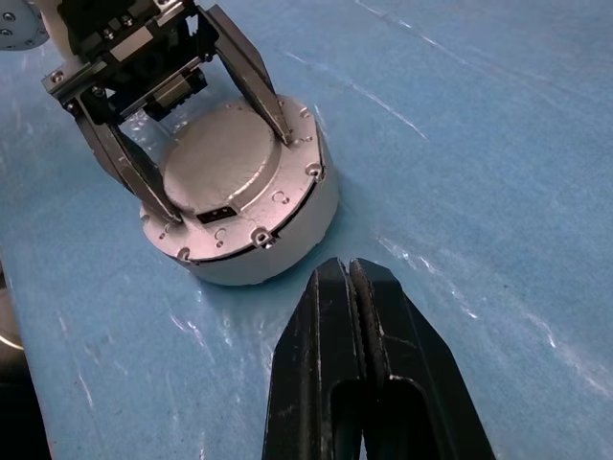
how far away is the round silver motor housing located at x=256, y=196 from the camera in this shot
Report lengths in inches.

The camera is 6.2in from the round silver motor housing located at x=256, y=196.

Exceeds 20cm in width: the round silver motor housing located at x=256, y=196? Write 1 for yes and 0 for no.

0

